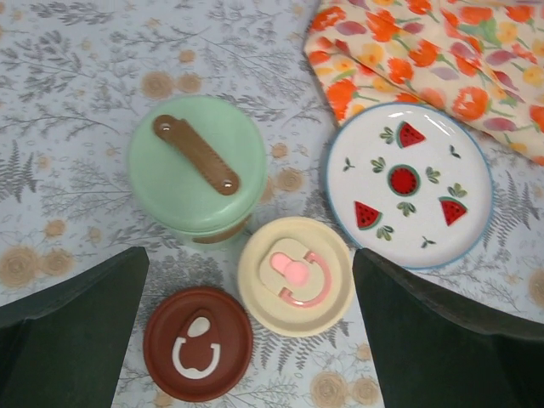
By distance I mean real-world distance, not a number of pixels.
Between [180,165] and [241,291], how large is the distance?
0.14m

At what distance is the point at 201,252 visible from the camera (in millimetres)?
409

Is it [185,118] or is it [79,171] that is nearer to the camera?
[185,118]

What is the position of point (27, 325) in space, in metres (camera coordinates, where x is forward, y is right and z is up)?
(0.070, -0.049, -0.024)

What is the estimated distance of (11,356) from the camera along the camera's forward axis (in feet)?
0.21

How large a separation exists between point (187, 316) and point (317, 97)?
0.31 meters

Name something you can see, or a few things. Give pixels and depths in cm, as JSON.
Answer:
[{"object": "lidded lunch box pots", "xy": [197, 161], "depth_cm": 25.6}]

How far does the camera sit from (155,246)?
0.41 metres

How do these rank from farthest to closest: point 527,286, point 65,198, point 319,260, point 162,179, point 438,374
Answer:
point 527,286
point 65,198
point 319,260
point 162,179
point 438,374

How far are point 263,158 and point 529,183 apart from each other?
39.3 centimetres

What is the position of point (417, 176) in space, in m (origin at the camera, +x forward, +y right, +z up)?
(0.453, 0.177, 0.034)

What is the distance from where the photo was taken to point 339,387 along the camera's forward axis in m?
0.39

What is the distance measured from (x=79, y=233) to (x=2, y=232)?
0.09 m

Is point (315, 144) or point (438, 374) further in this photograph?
point (315, 144)

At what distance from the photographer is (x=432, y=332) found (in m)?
0.09

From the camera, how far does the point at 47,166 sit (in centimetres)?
41.2

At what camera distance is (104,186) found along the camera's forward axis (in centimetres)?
41.4

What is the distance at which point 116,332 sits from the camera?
11.5cm
